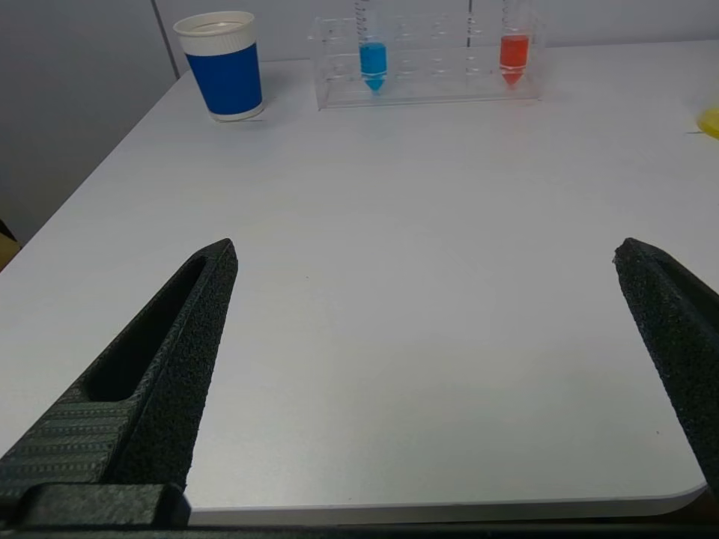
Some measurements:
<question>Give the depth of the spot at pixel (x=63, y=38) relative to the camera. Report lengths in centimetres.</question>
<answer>approximately 68.9 centimetres</answer>
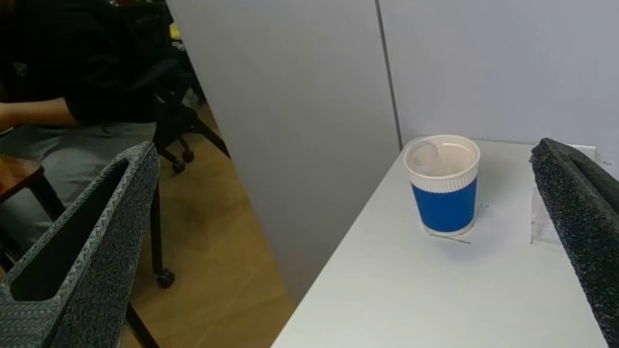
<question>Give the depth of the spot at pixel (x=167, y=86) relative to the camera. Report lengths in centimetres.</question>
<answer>approximately 156.5 centimetres</answer>
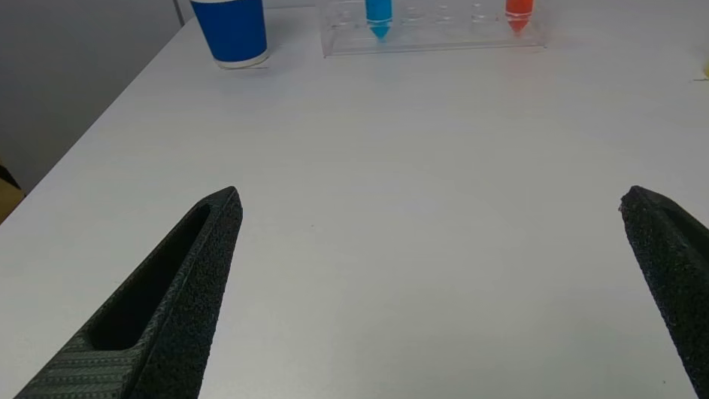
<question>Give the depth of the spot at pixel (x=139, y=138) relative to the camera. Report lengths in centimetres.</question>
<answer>approximately 43.9 centimetres</answer>
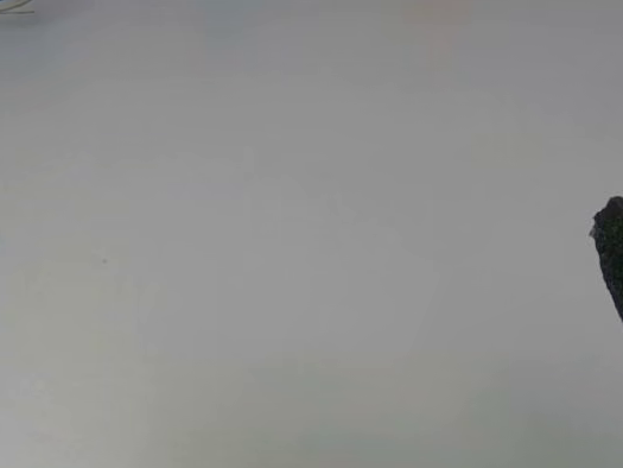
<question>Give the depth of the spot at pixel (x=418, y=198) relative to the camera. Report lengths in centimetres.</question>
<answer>approximately 34.7 centimetres</answer>
